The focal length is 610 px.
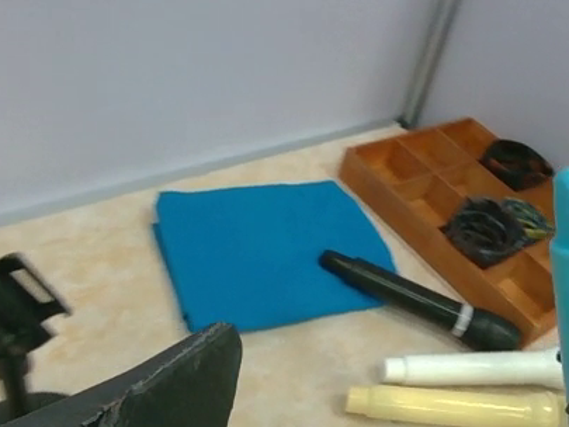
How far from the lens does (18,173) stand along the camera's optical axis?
2.315 feet

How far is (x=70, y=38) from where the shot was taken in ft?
2.125

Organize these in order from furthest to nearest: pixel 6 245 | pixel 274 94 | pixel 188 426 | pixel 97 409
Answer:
pixel 274 94 → pixel 6 245 → pixel 188 426 → pixel 97 409

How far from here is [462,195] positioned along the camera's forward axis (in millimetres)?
813

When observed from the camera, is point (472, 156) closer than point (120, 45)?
No

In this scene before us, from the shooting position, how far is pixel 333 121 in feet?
3.099

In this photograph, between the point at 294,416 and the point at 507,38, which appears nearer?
the point at 294,416

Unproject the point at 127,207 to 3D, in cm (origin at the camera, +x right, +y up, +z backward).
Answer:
(-17.2, 0.5, -73.8)

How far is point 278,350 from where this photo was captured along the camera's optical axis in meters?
0.611

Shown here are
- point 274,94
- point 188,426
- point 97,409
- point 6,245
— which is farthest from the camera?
point 274,94

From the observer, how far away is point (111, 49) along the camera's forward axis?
2.227 ft

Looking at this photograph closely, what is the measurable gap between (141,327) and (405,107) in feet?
1.987

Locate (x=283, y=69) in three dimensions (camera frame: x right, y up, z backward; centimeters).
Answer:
(0.2, 18.7, -82.4)

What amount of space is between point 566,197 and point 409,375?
1.190ft

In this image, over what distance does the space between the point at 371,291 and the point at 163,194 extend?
0.254 meters

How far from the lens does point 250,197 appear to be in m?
0.742

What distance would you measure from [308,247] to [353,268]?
0.064m

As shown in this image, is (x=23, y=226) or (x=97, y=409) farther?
(x=23, y=226)

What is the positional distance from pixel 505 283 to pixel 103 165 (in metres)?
0.500

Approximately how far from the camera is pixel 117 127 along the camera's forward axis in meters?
0.738

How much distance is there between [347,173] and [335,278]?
0.203 m

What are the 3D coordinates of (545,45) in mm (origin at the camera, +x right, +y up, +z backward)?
(360, 235, -803)

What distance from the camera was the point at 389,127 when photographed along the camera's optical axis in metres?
1.004
